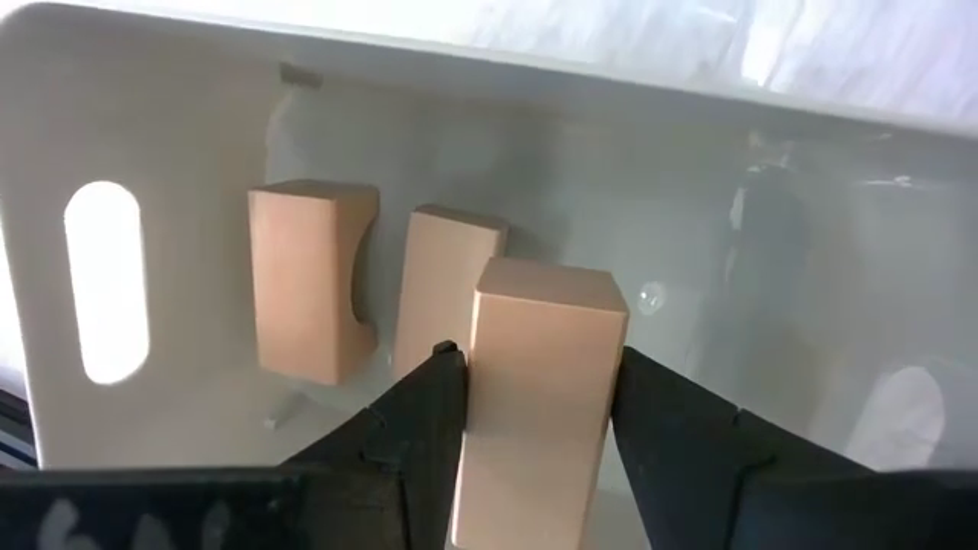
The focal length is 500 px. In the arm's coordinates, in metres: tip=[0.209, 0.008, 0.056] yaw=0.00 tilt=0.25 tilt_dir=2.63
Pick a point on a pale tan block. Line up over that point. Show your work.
Pale tan block: pixel (538, 327)
Where the gripper would land: (539, 365)
Error right in the image ≈ 0.001 m
Error up in the image ≈ 0.013 m
Image right, in the arm's axes = (cos(yaw), sin(yaw)) = (cos(0.00), sin(0.00)) = (1.000, 0.000)
Image up, in the arm's axes = (-sin(yaw), cos(yaw)) = (0.000, 1.000)
Move = error right · image right + error up · image up = 0.001 · (1.000, 0.000) + 0.013 · (0.000, 1.000) = (0.001, 0.013) m
New position = tip + move = (0.209, 0.008) + (0.001, 0.013) = (0.210, 0.021) m
Distance to move = √(0.001² + 0.013²) = 0.013 m
Lined up before the move (within 0.02 m)? 0.013 < 0.02, so yes
